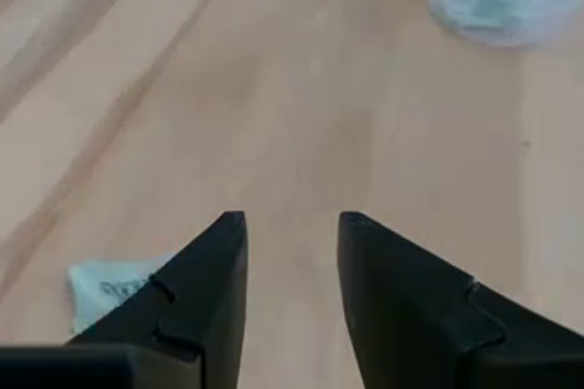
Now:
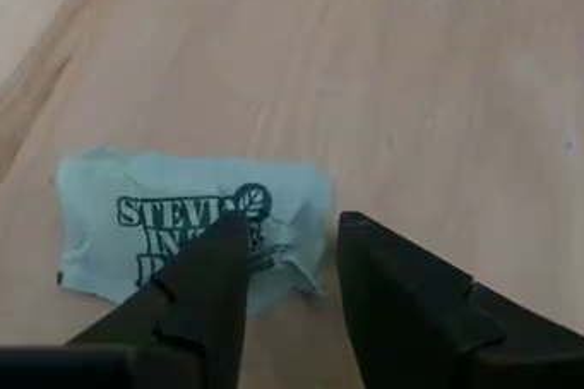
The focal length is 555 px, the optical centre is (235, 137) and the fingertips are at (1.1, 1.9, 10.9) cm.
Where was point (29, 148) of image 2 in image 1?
[35, 262]
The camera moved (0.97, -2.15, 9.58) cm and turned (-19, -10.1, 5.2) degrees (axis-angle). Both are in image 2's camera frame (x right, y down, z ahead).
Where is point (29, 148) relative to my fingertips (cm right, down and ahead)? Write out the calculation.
Same point in image 1: (35, 262)
Lens distortion: small
Corrected for the turn = (35, 262) rotated by (19, 10.1, -5.2) degrees = (147, 86)
Disparity in x = 147 - 29 = 118 px
Pixels from centre = 147 - 235 = -88 px
Depth = (focal length * move right - pixels from centre * move ahead) / disparity = (555 * 0.97 - (-88) * 9.58) / 118 = (538.35 - (-843.04)) / 118 = 1381.39 / 118 = 11.7 cm
Right of the camera = (x - centre x) * depth / focal length = (29 - 235) * 11.7 / 555 = -4.3 cm
Down from the camera = (y - centre y) * depth / focal length = (148 - 137) * 11.7 / 555 = 0.2 cm
Offset = (right, down, depth) - fingertips = (-4.3, 0.2, 11.7) - (1.1, 1.9, 10.9) = (-5.4, -1.7, 0.8) cm
Would the fingertips close on that exact spot? no
